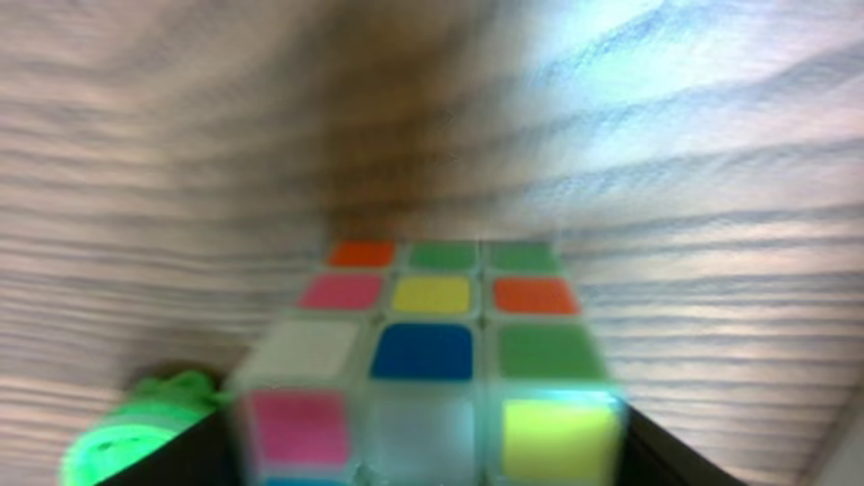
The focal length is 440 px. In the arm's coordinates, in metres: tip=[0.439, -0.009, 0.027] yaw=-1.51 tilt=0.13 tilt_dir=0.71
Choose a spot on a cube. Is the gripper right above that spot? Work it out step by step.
Cube: at (421, 431)
Where the gripper would land: (438, 329)
Offset right in the picture ≈ 0.001 m
Offset up in the picture ≈ 0.016 m, after correcting for the viewing angle (in raw pixels, the point is below the landing spot)
Picture right, in the arm's axes = (cos(yaw), sin(yaw)) = (cos(-1.51), sin(-1.51)) = (0.061, -0.998)
Picture up, in the arm's axes = (-sin(yaw), cos(yaw)) = (0.998, 0.061)
Move = offset right × picture right + offset up × picture up = 0.001 × (0.061, -0.998) + 0.016 × (0.998, 0.061) = (0.016, 0.000) m
New position = tip + move = (0.439, -0.009) + (0.016, 0.000) = (0.455, -0.009) m
Distance to move = √(0.016² + 0.000²) = 0.016 m
Lined up (within 0.02 m)? 0.016 < 0.02, so yes
